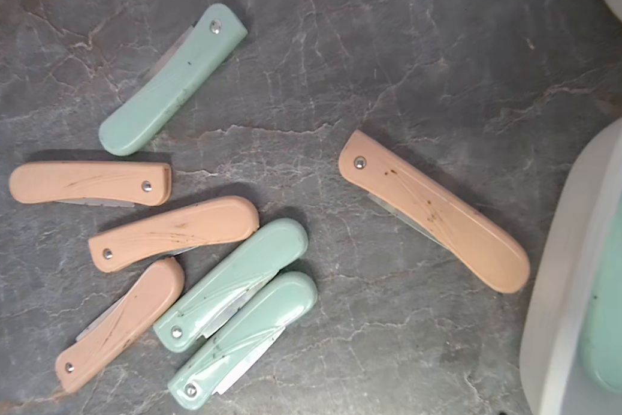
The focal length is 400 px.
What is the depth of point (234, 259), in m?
0.209
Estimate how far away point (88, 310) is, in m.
0.240
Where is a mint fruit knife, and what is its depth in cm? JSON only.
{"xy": [210, 41], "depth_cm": 20.8}
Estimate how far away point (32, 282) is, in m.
0.247
